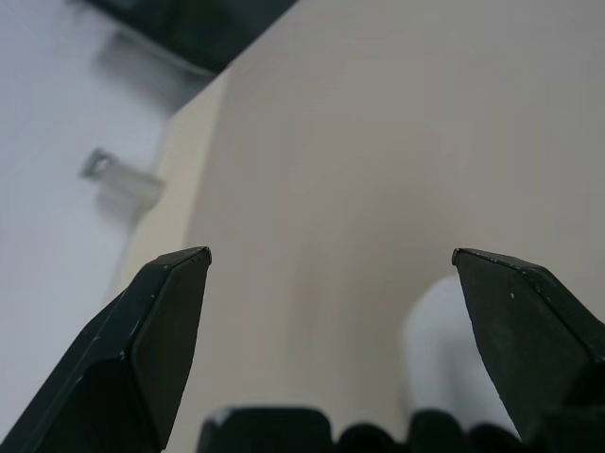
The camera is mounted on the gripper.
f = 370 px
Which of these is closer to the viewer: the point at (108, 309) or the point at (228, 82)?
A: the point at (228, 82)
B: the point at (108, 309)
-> B
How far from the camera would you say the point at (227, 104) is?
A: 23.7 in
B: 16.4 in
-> A
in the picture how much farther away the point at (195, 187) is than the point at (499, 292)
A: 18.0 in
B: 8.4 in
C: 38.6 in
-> A
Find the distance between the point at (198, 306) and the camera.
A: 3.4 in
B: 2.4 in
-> A
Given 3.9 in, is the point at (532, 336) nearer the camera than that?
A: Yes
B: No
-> A
